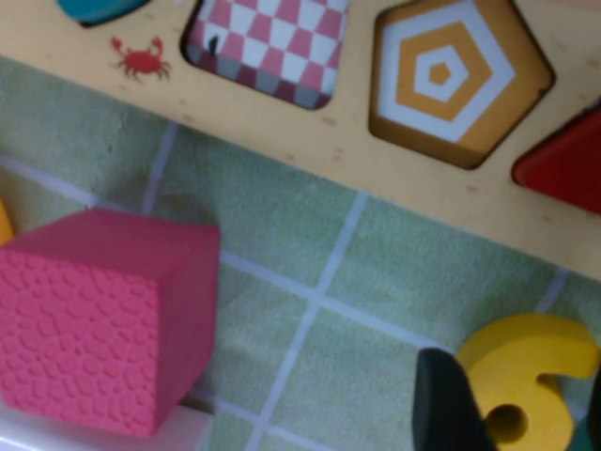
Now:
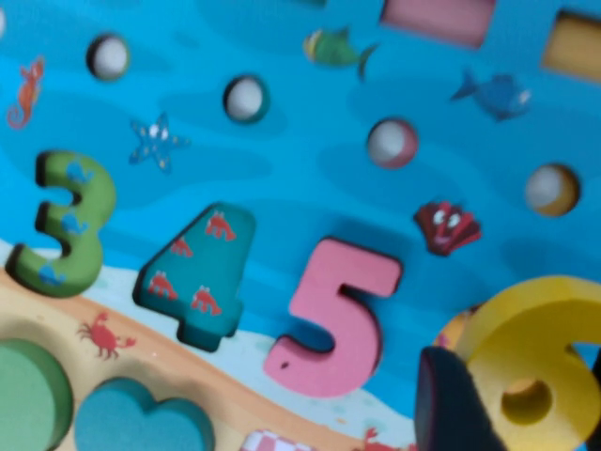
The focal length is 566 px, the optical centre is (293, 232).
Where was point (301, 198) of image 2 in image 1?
out of view
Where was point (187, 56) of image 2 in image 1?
out of view
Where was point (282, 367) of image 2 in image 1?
out of view
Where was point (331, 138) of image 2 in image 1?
out of view
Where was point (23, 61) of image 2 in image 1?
out of view
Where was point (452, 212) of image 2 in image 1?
out of view
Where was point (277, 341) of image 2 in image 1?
out of view
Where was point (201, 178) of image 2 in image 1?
out of view
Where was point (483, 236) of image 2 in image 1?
out of view
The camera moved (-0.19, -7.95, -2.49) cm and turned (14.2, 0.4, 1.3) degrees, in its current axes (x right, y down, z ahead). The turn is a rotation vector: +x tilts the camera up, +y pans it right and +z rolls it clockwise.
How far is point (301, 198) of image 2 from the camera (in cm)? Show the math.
Match in image 1: out of view, so can't triangulate
Depth by eye ≈ 15.3 cm
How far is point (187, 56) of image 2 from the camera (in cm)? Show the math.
Match in image 1: out of view, so can't triangulate
Depth by eye ≈ 15.6 cm
